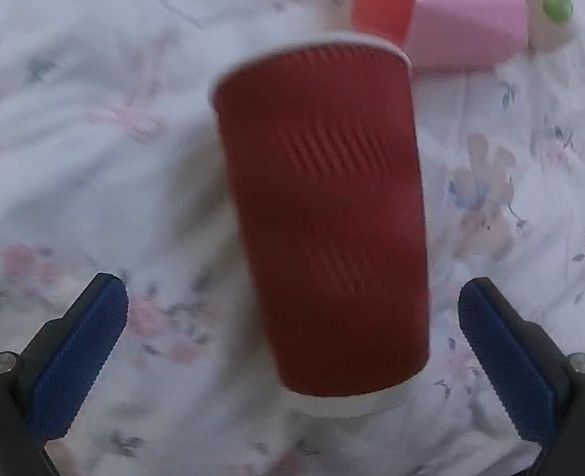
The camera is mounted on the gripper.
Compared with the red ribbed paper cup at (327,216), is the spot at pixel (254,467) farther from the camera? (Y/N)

Y

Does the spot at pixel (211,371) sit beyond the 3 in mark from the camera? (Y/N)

Y

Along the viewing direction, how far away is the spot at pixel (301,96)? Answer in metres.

The camera is 0.119 m from the spot at pixel (301,96).

